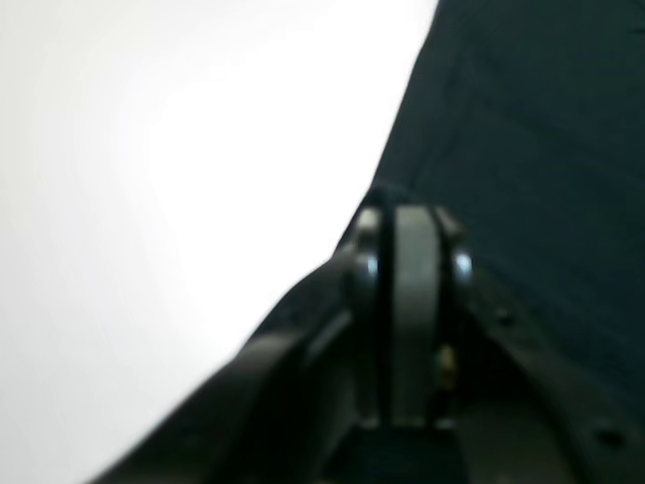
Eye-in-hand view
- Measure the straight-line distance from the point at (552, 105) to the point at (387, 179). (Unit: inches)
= 4.9
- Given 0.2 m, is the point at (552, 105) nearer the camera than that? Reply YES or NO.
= NO
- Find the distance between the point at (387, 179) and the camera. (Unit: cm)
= 26.7
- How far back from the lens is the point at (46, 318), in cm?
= 22.3
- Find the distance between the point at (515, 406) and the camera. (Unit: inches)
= 2.8
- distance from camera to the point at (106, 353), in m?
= 0.219
